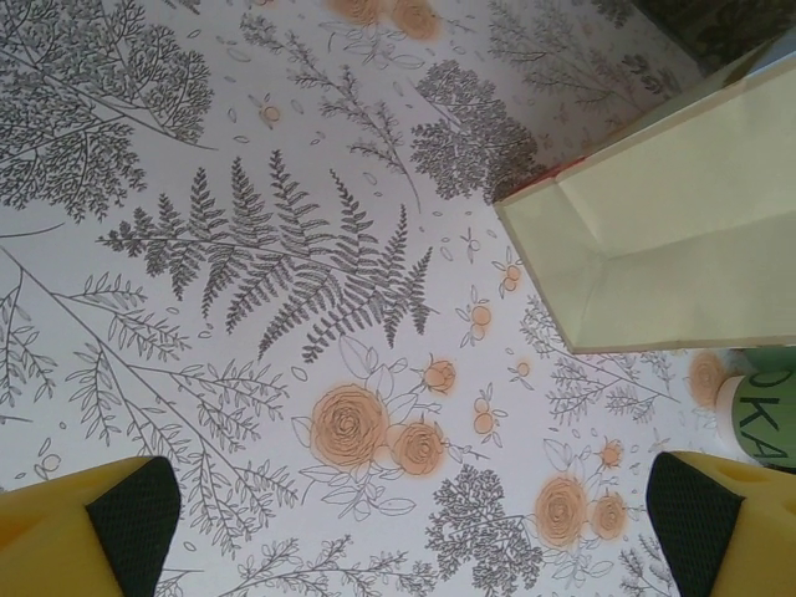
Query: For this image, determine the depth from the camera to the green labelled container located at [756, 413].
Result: 0.338m
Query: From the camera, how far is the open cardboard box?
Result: 0.214m
